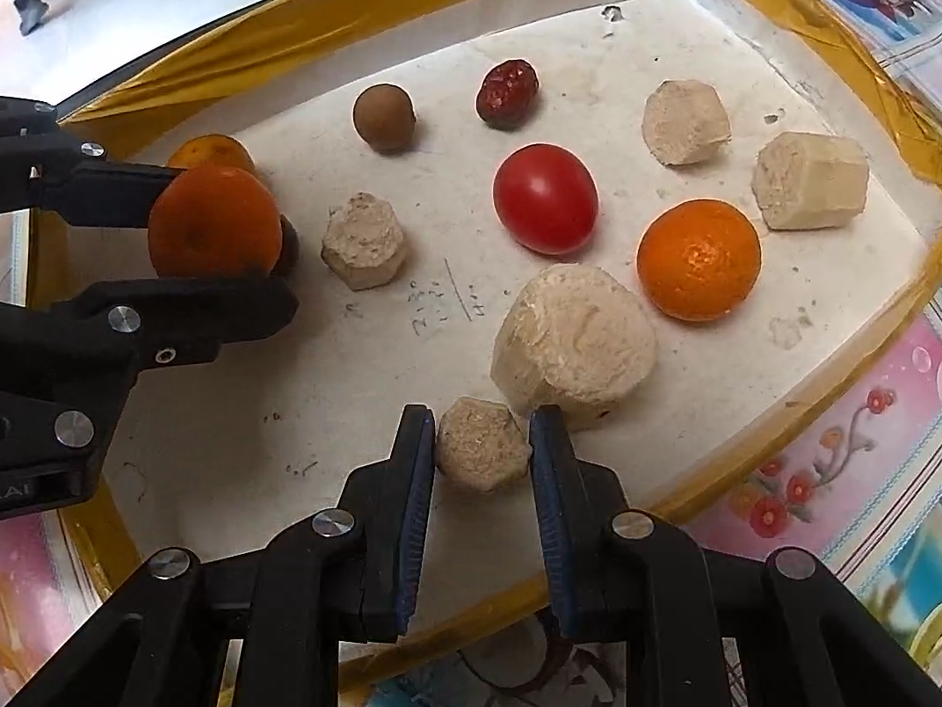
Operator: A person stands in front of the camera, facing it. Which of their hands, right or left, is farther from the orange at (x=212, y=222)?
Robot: left
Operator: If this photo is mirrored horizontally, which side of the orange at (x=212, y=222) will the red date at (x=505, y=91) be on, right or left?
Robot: left
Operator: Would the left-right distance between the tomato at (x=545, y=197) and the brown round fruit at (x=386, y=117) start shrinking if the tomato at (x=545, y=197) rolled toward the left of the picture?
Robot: yes
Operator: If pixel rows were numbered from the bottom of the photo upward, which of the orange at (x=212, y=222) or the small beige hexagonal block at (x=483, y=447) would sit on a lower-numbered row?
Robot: the small beige hexagonal block
